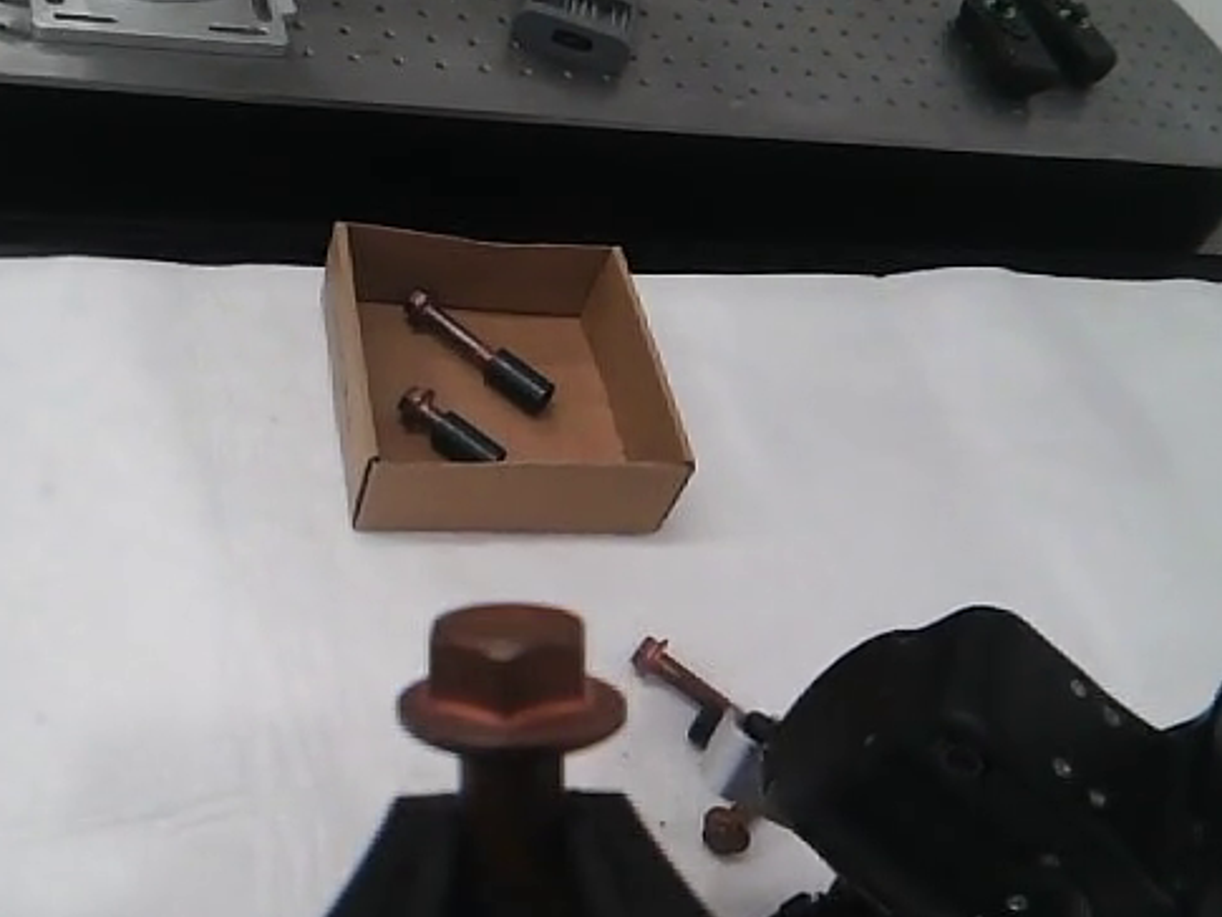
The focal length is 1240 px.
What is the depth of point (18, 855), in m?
0.435
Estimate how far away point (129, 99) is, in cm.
61.6
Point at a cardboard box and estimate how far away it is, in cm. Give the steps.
Pixel: (611, 409)
Opposite edges: (332, 377), (665, 381)
Size in pixels = √((665 − 332)² + (381 − 377)²) = 333 px
Physical size ≈ 15.9 cm
Depth = focal length × physical size / size in pixels = 1240 × 15.9 / 333 = 59.2 cm
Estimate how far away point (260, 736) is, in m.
0.484
